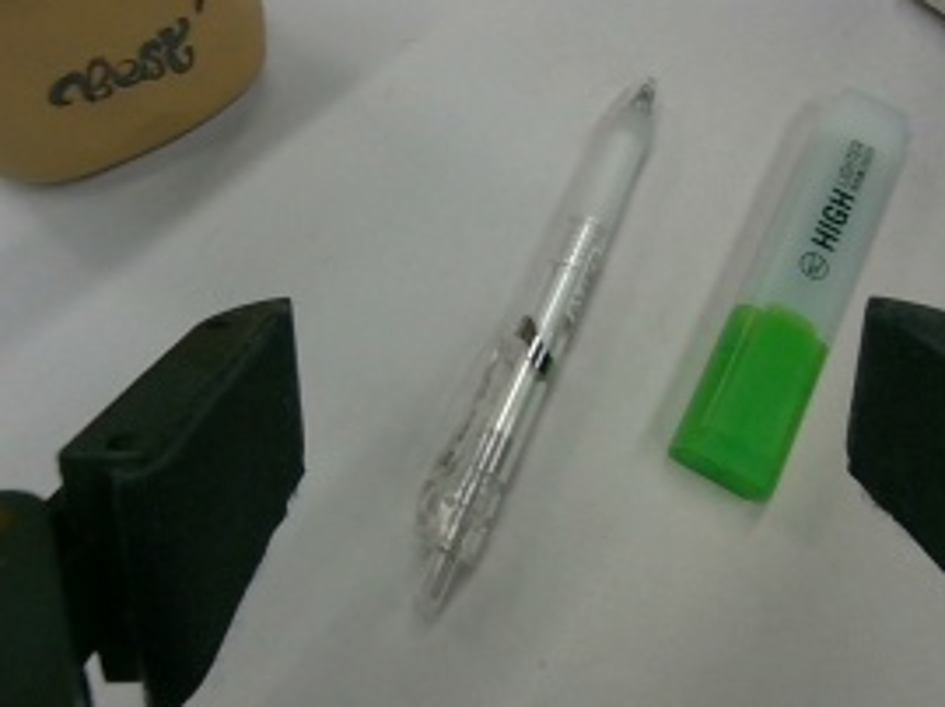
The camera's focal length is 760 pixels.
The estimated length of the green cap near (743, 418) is 4 cm.
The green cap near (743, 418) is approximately 2 cm in width.
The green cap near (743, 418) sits 17 cm from the camera.
